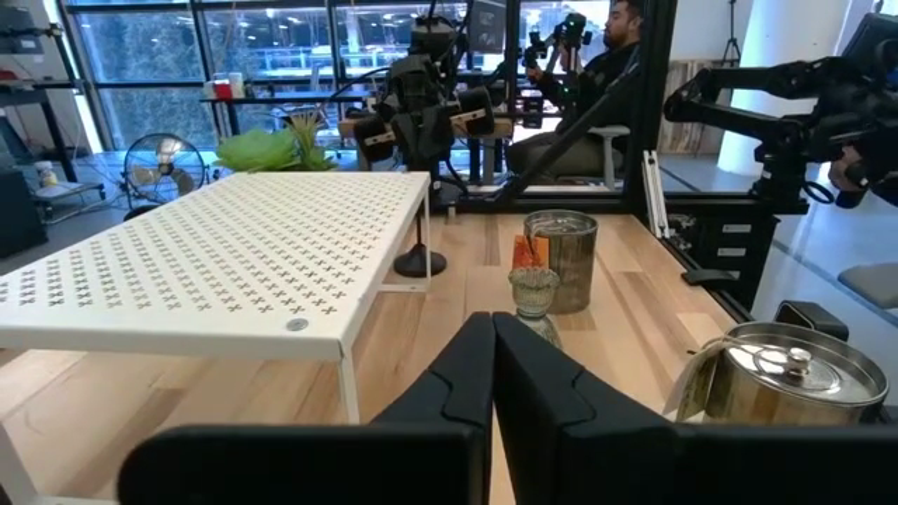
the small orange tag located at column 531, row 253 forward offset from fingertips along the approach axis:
36 cm.
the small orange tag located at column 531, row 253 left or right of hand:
Right.
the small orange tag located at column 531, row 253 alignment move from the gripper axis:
Right: 7 cm, down: 10 cm.
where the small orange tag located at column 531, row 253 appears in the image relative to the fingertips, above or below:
Above.
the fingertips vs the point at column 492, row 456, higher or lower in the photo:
Higher.
